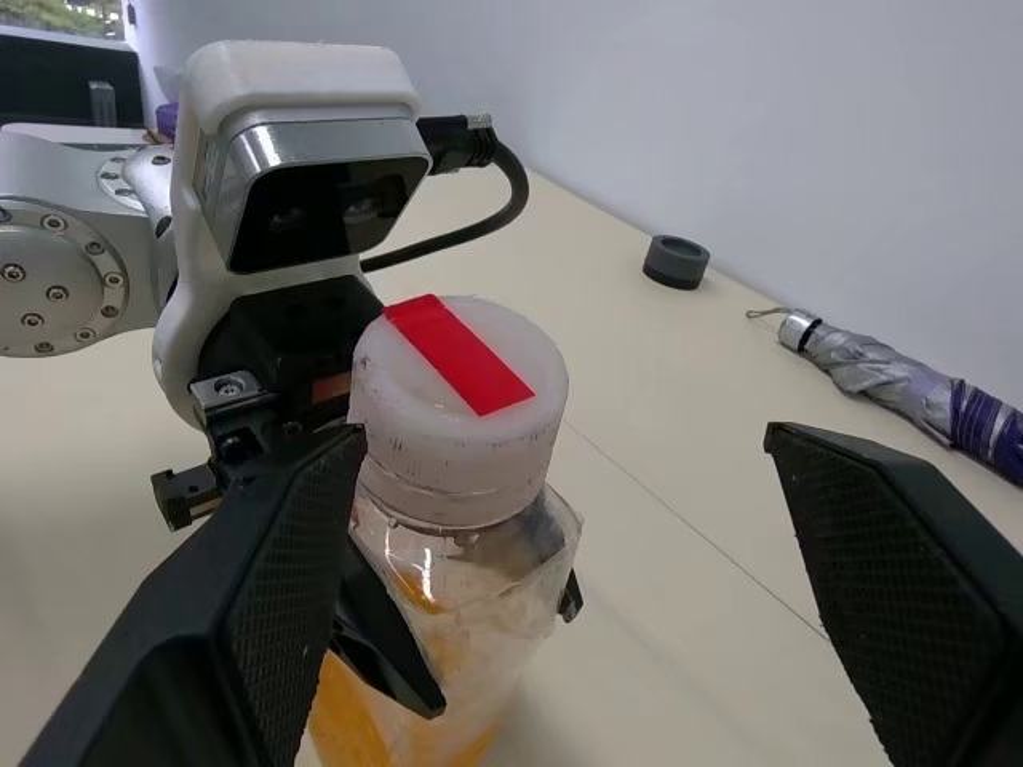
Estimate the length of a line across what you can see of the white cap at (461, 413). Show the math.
True size ≈ 4.1 cm
Edge pixels: (351, 386), (554, 437)
Size in pixels = √((554 - 351)² + (437 - 386)²) = 209 px
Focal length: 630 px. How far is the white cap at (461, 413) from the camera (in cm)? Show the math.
Distance = focal length × true size / size in pixels = 630 × 4.1 / 209 = 12.4 cm
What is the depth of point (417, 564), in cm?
12.7
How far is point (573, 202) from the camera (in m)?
0.809
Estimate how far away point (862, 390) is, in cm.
51.9
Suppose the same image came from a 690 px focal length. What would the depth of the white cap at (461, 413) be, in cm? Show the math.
Distance = focal length × true size / size in pixels = 690 × 4.1 / 209 = 13.5 cm
